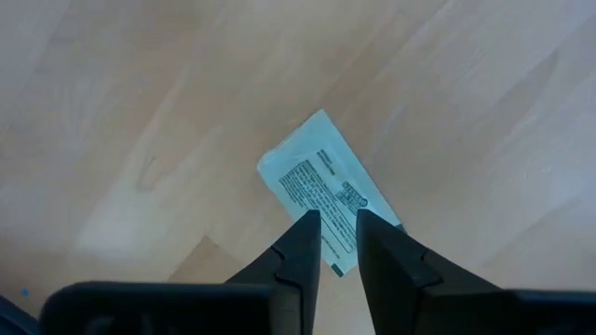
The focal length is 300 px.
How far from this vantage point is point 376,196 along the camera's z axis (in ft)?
0.386

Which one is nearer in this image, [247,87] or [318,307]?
[247,87]

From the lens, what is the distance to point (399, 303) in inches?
2.48

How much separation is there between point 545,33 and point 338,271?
0.115m

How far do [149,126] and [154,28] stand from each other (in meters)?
0.036

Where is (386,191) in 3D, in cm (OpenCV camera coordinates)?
(3.4, 0.8, 12.0)

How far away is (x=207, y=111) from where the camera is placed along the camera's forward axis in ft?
0.379

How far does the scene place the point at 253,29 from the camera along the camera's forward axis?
106 mm

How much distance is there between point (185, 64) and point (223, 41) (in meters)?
0.017

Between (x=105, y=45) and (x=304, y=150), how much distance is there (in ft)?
0.273

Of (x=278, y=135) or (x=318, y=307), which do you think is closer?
(x=278, y=135)

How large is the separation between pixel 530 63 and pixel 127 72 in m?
0.145

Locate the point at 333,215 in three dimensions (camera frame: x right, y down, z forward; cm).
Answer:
(1.3, 1.7, 11.8)

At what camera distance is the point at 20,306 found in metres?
0.152

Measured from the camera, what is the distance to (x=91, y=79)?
0.376ft

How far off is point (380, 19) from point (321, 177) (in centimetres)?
5.9

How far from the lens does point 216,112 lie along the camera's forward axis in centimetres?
11.5

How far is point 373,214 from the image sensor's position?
3.83 inches

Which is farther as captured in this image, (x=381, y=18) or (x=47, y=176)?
(x=47, y=176)

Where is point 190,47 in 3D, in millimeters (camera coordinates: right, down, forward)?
(-40, -45, 109)

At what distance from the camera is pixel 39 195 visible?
13.2cm
